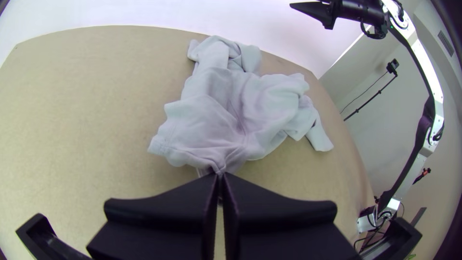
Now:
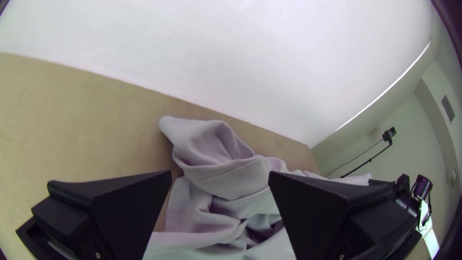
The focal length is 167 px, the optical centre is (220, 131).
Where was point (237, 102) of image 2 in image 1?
[240, 33]
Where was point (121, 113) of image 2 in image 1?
[168, 41]
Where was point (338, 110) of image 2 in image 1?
[328, 37]
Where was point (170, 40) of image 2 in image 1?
[187, 0]
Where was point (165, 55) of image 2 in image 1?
[186, 9]
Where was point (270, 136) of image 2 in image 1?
[272, 56]
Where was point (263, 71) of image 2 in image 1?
[251, 9]
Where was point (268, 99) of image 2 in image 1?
[262, 29]
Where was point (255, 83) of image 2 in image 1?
[248, 17]
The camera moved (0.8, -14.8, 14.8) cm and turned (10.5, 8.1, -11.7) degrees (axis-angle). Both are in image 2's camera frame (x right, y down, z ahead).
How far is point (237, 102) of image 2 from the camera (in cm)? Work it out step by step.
Same point in image 1: (240, 33)
Lens distortion: too large to triangulate
Depth by eye ≈ 37.6 cm
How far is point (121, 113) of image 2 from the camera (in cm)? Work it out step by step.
Same point in image 1: (168, 41)
Lens distortion: too large to triangulate
Depth by eye ≈ 20.3 cm
